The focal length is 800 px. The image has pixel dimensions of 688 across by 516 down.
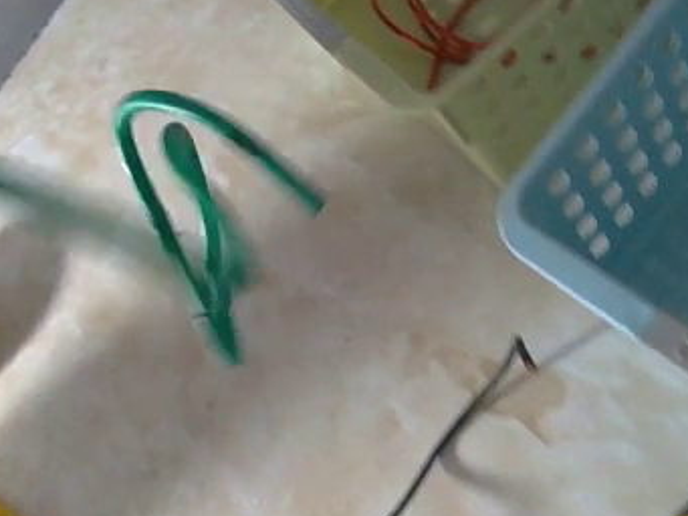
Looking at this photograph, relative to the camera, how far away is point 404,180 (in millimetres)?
388

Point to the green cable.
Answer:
(208, 236)

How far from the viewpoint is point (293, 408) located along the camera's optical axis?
14.34 inches

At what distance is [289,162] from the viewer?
43.3 cm

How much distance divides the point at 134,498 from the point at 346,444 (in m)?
0.120

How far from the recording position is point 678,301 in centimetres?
29.3

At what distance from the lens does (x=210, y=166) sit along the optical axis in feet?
1.525

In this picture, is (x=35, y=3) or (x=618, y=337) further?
(x=35, y=3)

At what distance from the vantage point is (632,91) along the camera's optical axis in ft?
0.860

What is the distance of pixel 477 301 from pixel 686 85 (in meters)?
0.119

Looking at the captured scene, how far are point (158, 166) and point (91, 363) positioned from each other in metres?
0.128

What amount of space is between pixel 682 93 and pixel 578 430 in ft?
0.421

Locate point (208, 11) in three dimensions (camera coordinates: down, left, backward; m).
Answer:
(-0.167, 0.091, -0.535)

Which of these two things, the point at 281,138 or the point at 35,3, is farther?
the point at 35,3

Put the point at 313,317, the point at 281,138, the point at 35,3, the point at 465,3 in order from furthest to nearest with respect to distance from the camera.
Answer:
1. the point at 35,3
2. the point at 281,138
3. the point at 465,3
4. the point at 313,317

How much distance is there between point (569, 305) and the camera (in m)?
0.318

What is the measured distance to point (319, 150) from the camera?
42.6 cm

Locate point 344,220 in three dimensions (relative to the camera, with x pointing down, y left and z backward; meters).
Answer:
(-0.019, 0.000, -0.397)
